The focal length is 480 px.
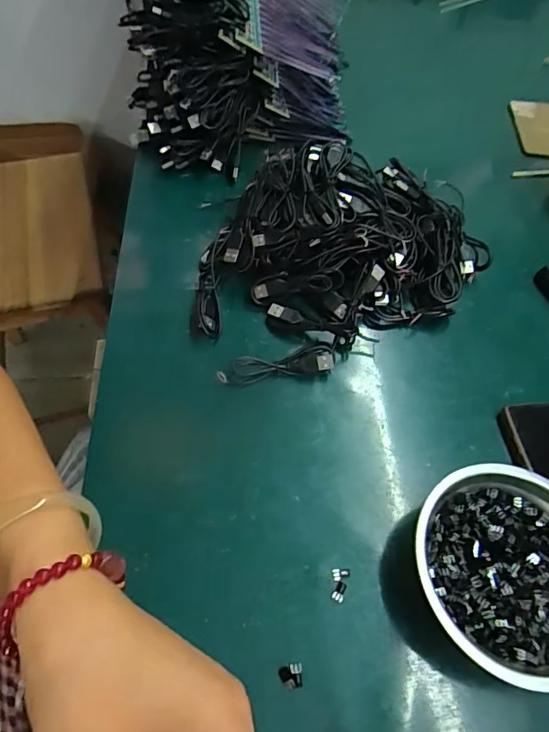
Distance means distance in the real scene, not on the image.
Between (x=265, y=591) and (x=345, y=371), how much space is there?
186 mm

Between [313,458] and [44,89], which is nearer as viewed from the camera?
[313,458]

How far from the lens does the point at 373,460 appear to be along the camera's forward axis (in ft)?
1.206

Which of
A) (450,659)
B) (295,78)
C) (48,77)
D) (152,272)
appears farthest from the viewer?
(48,77)

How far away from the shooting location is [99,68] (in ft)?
4.070

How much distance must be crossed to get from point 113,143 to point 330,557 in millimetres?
1402

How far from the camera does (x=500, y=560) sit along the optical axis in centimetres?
32.0

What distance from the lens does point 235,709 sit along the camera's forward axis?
0.566 ft

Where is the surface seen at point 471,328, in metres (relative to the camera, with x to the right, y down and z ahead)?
(0.189, -0.036, 0.456)

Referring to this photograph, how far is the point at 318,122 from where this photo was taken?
584 millimetres

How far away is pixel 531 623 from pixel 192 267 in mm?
386

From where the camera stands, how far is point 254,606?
0.304 metres

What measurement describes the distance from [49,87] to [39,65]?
56 mm

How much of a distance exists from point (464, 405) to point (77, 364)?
2.933 feet

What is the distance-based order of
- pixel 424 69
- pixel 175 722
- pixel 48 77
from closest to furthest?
pixel 175 722
pixel 424 69
pixel 48 77

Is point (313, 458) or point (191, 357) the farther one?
point (191, 357)

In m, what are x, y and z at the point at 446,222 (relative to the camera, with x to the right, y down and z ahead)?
(0.159, -0.133, 0.441)

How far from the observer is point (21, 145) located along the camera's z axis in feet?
4.592

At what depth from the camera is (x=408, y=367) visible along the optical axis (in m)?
0.419

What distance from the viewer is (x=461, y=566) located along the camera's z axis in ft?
1.024

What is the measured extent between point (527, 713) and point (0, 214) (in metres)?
0.932

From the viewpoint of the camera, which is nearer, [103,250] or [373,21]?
[373,21]

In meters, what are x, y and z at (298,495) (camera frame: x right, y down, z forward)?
(0.018, 0.095, 0.348)
